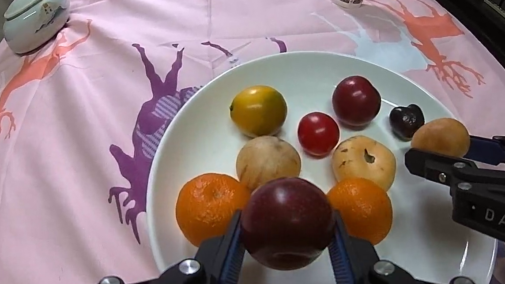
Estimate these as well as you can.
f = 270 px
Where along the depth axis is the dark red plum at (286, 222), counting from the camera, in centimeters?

9.5

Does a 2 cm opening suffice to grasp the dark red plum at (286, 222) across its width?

No

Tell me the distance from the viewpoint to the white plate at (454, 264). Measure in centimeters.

16.1

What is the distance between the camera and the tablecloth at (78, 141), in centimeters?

19.4

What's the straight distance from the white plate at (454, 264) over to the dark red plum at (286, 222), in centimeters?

15.5

